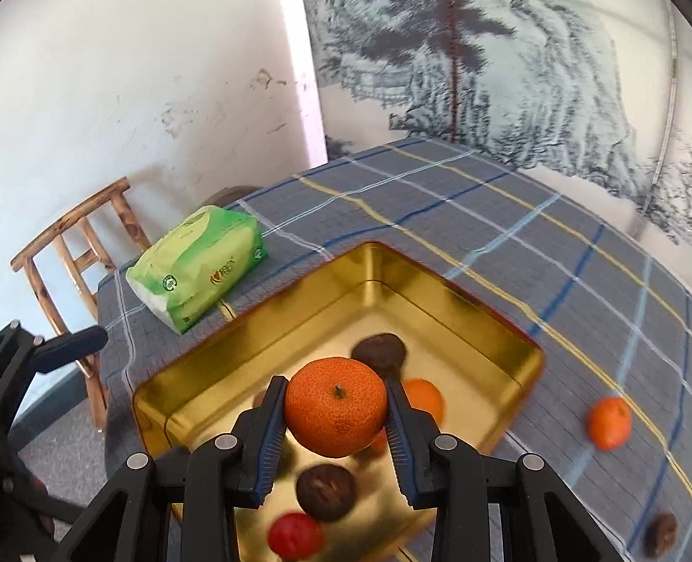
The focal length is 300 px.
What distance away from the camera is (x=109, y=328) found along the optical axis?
27.2 cm

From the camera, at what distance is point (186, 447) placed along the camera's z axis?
179 mm

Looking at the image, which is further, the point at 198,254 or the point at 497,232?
the point at 497,232

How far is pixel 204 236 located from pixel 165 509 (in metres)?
0.263

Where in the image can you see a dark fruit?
(660, 534)

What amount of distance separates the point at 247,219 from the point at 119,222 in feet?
2.411

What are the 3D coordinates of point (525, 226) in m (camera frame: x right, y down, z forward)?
(0.248, -0.080, 0.361)

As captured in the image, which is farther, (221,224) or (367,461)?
(221,224)

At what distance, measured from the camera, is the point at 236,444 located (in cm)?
7.1

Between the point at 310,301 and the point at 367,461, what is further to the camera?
the point at 310,301

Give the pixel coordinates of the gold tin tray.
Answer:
[436,288]

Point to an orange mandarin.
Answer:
(608, 423)

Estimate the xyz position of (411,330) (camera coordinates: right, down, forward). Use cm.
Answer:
(5.5, 4.1, 24.6)

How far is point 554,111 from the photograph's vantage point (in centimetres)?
44.2

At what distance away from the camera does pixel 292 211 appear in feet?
1.336

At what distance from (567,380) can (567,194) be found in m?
0.526

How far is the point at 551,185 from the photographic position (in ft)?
1.776

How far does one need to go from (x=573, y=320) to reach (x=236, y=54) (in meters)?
1.055

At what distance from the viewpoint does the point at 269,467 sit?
0.241ft

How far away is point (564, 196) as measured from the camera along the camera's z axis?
1.449 ft
